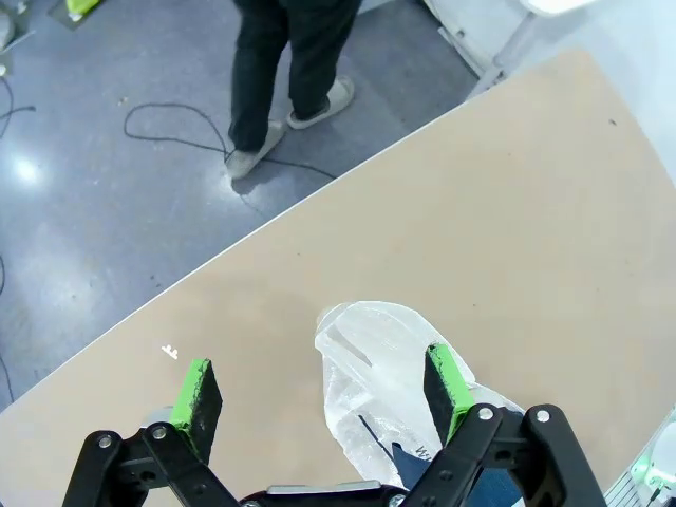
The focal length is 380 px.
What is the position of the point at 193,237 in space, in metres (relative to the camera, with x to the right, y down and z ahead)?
(-0.491, -0.073, 1.245)

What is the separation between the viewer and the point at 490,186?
421mm

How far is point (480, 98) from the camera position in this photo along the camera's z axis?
1.431ft

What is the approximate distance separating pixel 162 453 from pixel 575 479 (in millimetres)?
101

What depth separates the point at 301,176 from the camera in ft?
4.30

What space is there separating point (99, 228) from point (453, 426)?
145.3 cm

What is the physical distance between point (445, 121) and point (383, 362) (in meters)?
0.28

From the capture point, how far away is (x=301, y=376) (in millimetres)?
378

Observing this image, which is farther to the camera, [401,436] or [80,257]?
[80,257]

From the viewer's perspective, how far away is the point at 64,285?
118.5cm

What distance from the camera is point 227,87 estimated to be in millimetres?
1341

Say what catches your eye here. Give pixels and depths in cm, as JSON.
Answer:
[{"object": "bag", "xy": [379, 386], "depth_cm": 35.5}]

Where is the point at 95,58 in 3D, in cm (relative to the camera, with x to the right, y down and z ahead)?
(-110.2, -91.0, 132.4)

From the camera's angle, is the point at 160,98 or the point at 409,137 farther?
the point at 160,98

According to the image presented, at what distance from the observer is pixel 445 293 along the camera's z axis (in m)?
0.40

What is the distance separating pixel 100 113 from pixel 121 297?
77.2 cm

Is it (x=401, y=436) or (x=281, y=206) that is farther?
(x=281, y=206)

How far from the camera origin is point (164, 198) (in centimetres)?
125.2
